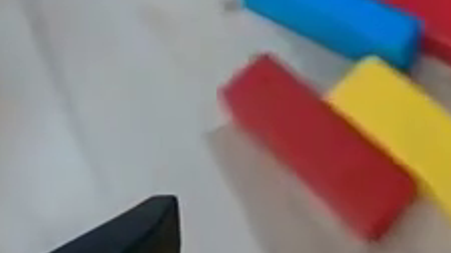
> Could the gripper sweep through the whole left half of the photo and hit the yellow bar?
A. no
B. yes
A. no
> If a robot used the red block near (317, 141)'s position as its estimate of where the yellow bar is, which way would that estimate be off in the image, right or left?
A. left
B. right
A. left
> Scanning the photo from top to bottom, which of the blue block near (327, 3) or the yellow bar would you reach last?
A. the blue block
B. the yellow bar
B. the yellow bar
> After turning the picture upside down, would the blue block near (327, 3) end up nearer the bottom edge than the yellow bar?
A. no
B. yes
B. yes
